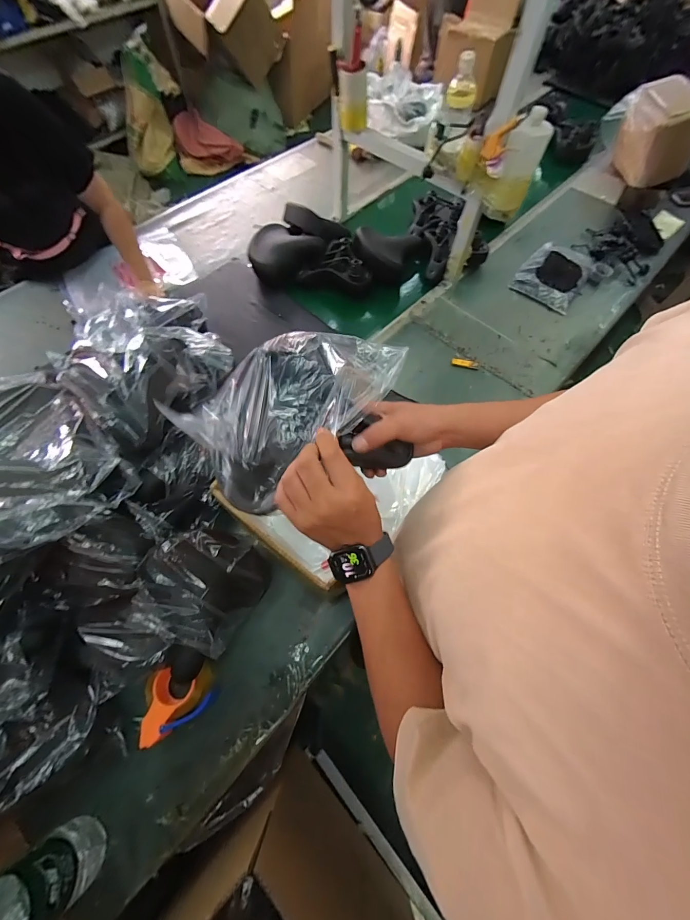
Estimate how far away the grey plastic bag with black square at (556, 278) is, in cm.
123.8
